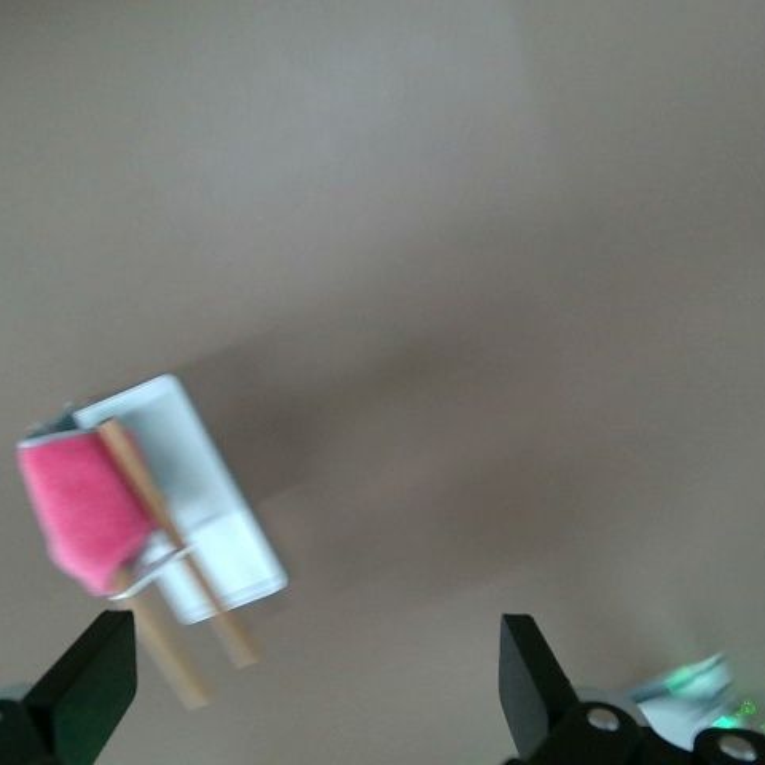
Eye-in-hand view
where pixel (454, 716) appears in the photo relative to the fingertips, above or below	Below.
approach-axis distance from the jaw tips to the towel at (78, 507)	0.259 meters.
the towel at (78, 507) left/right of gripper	Left.
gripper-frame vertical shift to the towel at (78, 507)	0.043 meters down.
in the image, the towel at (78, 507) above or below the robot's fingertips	Above.
